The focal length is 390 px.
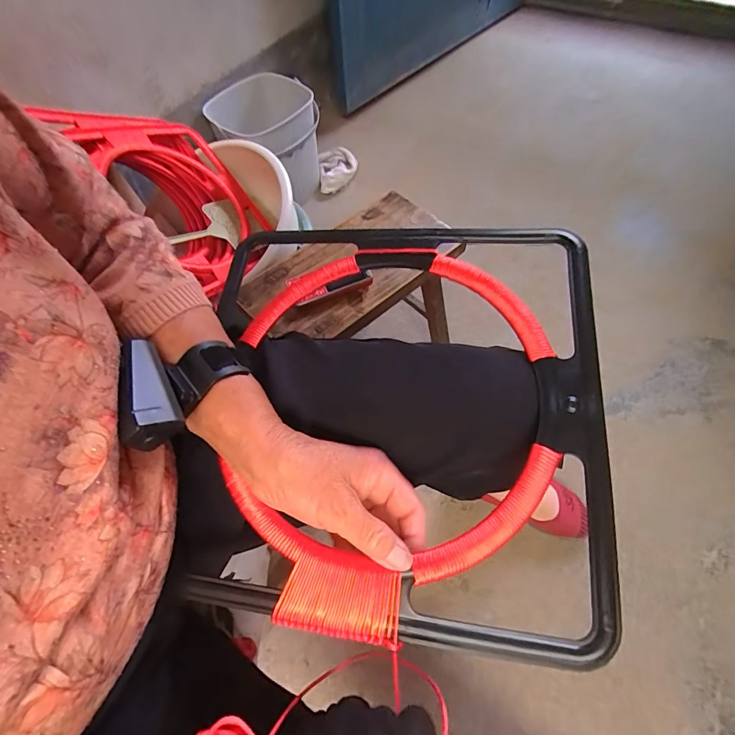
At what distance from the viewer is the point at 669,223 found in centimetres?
102.6

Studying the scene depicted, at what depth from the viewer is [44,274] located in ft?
0.700

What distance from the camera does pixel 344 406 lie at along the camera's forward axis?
30.9cm

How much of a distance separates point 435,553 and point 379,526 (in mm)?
44

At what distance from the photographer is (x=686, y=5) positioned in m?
1.312

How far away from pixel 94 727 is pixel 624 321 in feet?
3.687

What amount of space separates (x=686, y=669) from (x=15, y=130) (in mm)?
1000

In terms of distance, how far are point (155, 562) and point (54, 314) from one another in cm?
16.5

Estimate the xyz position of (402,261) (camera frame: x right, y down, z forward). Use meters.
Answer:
(0.032, -0.098, 0.363)

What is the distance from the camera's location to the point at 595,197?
3.537 feet

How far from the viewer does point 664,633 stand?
2.074 ft

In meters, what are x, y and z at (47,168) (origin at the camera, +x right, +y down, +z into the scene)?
(-0.201, -0.125, 0.247)

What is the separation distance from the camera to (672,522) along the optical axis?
2.374 feet

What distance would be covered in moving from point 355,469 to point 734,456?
883 mm

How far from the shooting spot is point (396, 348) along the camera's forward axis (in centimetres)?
33.7

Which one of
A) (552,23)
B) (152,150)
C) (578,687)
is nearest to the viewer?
(578,687)

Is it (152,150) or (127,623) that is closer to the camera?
(127,623)

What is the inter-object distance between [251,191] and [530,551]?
97.6 cm

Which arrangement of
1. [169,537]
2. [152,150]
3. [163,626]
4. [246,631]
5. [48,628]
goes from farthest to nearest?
[152,150], [246,631], [163,626], [169,537], [48,628]

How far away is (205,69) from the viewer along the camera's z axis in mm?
1062

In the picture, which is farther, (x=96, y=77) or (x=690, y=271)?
(x=690, y=271)

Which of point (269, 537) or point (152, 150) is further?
point (152, 150)

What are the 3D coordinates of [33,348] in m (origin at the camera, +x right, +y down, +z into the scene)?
(-0.167, -0.009, 0.197)
